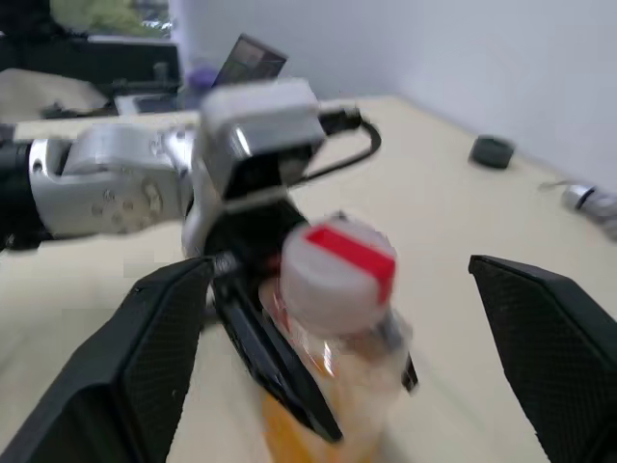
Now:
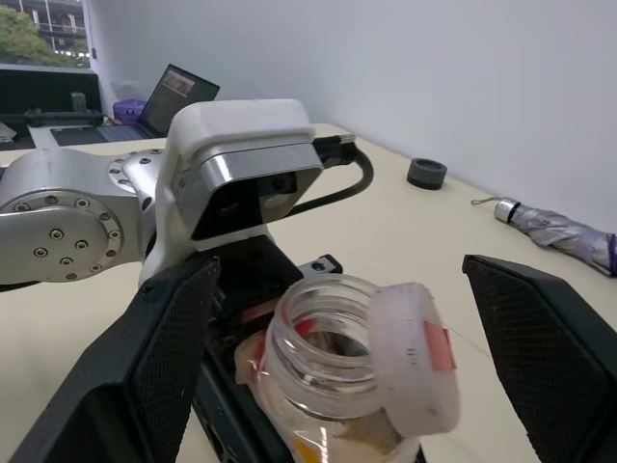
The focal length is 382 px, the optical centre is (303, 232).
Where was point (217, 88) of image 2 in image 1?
[284, 60]
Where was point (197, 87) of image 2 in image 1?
[265, 59]
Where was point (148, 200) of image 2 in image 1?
[185, 169]
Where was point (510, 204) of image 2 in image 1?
[581, 190]
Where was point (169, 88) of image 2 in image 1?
[239, 59]
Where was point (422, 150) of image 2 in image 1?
[495, 128]
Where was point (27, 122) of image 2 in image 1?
[114, 92]
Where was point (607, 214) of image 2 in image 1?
out of view
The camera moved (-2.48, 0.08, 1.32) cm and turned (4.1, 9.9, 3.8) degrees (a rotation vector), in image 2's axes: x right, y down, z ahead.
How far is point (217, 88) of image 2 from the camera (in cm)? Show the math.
Match in image 1: (284, 60)
Lens distortion: small
Corrected for the turn = (284, 60) rotated by (-4.1, -9.9, -3.8) degrees = (208, 92)
Disparity in x = 208 - 217 = -9 px, too small to triangulate
Depth by eye ≈ 94.3 cm
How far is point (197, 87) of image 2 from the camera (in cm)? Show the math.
Match in image 1: (265, 59)
Lens distortion: small
Corrected for the turn = (265, 59) rotated by (-4.1, -9.9, -3.8) degrees = (188, 91)
Disparity in x = 188 - 197 = -9 px, too small to triangulate
Depth by eye ≈ 98.6 cm
